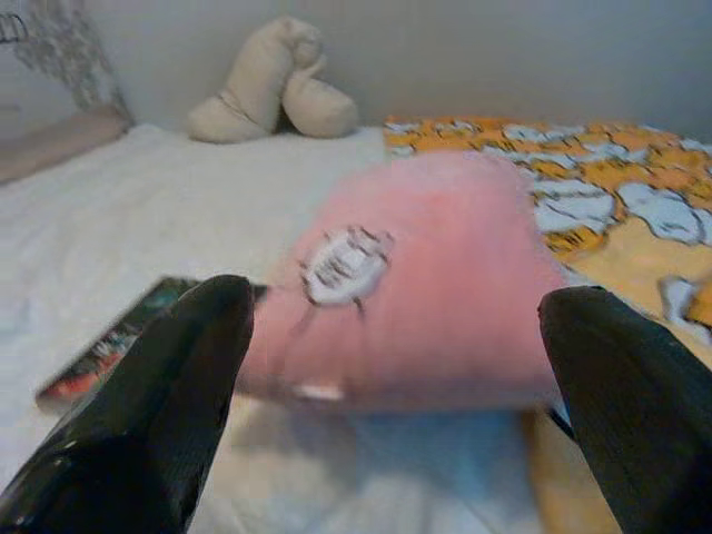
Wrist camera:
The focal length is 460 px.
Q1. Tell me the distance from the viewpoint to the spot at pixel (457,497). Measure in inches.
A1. Roughly 13.1 in from the viewpoint.

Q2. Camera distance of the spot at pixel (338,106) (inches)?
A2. Somewhere near 47.4 in.

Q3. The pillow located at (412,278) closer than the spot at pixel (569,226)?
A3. Yes

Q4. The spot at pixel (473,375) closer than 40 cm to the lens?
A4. Yes

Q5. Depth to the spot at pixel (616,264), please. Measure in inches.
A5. It's 21.7 in away.

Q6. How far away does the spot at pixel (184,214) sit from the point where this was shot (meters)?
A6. 0.764 m.

